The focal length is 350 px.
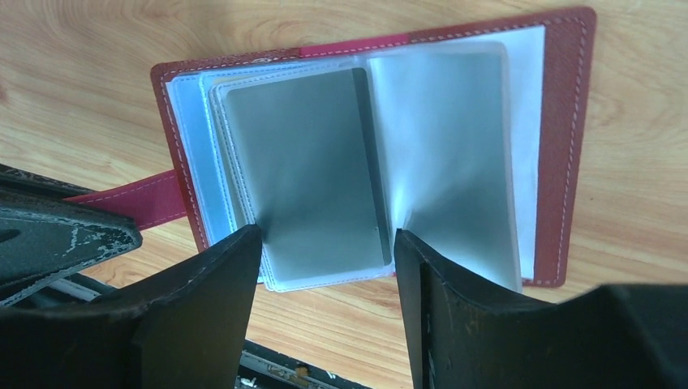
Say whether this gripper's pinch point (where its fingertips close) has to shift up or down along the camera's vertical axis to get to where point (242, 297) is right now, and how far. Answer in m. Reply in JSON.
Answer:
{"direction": "down", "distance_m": 0.019}

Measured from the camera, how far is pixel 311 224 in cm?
14.8

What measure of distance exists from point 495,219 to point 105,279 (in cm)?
24.3

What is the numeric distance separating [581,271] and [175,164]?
169mm

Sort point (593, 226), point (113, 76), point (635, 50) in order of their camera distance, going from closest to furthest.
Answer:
point (635, 50) → point (593, 226) → point (113, 76)

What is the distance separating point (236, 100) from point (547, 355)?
0.403ft

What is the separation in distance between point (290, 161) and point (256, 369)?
16.0cm

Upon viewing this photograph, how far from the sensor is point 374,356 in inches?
7.29

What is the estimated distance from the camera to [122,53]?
169 mm

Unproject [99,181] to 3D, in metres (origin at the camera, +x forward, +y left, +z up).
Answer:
(0.203, 0.142, 0.007)

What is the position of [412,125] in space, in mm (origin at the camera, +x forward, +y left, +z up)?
(131, -27, 25)

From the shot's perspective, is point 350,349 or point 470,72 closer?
point 470,72

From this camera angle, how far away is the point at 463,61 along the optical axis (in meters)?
0.121

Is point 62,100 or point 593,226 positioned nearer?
point 593,226

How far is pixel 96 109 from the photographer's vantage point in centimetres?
18.5

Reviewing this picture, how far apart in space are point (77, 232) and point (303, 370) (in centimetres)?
15.9

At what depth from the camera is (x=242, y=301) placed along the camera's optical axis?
0.122 meters

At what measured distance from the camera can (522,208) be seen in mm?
136

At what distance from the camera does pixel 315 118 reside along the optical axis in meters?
0.134

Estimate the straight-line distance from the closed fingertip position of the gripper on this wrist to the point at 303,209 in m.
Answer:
0.015

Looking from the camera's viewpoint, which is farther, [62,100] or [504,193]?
[62,100]

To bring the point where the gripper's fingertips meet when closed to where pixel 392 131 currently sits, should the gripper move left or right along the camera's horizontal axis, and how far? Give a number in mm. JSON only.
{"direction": "right", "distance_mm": 26}

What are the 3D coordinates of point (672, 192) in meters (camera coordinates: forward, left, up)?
(0.121, -0.116, 0.000)

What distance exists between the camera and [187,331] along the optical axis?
80 millimetres

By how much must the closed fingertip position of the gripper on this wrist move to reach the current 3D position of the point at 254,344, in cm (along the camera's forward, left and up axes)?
(7.3, 4.9, -8.0)

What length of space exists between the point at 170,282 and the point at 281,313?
0.118m

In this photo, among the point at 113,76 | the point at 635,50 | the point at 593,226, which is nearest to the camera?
the point at 635,50
